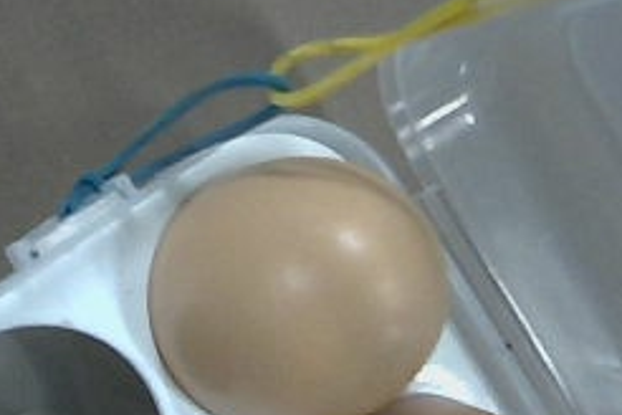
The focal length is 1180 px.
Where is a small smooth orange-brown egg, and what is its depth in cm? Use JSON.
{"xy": [299, 277], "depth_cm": 17.0}
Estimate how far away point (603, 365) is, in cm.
21.1
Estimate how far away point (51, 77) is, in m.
0.217
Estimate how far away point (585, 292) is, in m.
0.218
